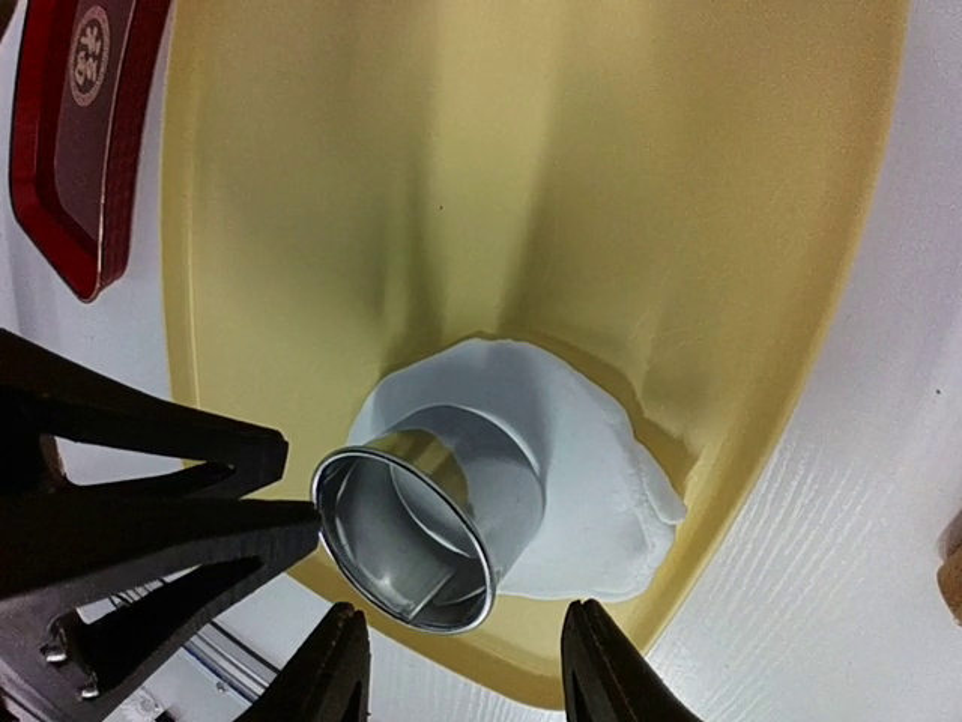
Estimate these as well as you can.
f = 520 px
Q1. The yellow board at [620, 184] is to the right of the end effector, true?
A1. yes

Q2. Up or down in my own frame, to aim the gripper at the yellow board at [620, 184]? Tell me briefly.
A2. You'd move up.

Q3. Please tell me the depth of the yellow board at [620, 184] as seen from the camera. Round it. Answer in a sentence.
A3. The distance from the camera to the yellow board at [620, 184] is 11 cm.

